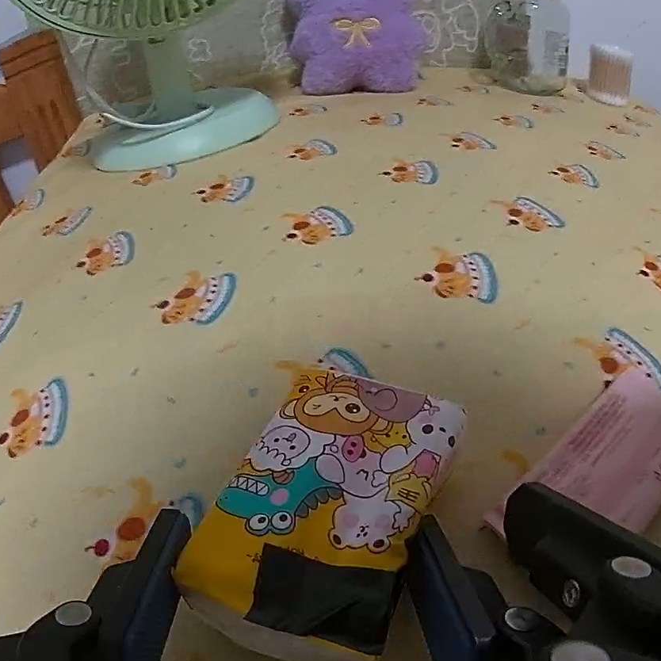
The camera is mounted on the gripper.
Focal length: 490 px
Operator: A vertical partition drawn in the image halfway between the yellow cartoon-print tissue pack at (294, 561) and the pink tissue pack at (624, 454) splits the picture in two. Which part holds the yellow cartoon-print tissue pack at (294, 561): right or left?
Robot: left
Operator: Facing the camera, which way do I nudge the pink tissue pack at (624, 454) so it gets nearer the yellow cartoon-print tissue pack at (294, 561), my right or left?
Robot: right
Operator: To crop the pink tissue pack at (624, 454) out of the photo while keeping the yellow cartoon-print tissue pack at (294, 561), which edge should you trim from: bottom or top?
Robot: top
